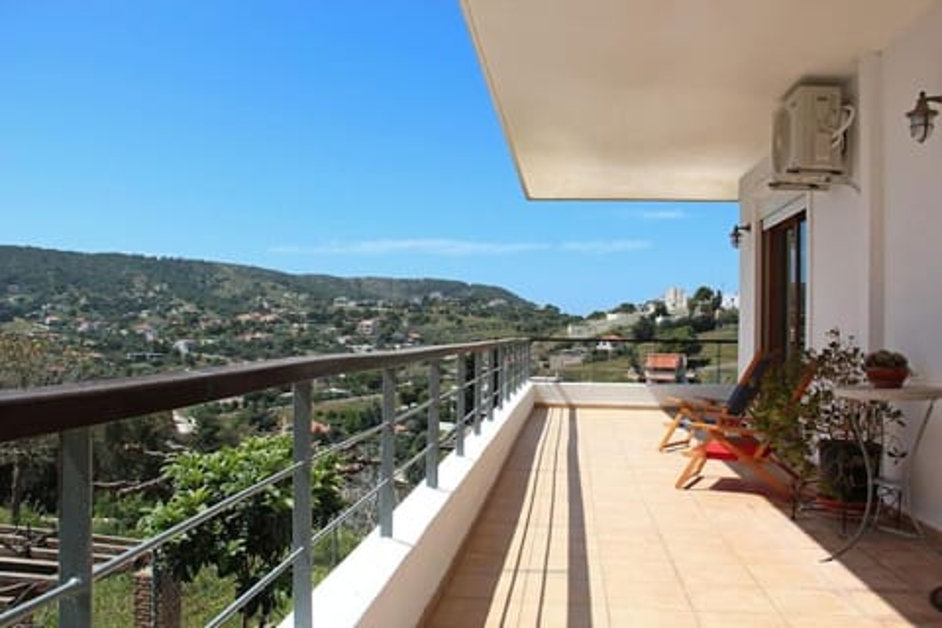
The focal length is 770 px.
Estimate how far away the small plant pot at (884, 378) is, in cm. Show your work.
Endpoints: (866, 374), (908, 374)
Physical size ≈ 18.9 cm
Size in the image = 908 - 866 = 42 px
Distance from the camera = focal length * physical size / size in the image = 770 * 18.9 / 42 = 346.5 cm
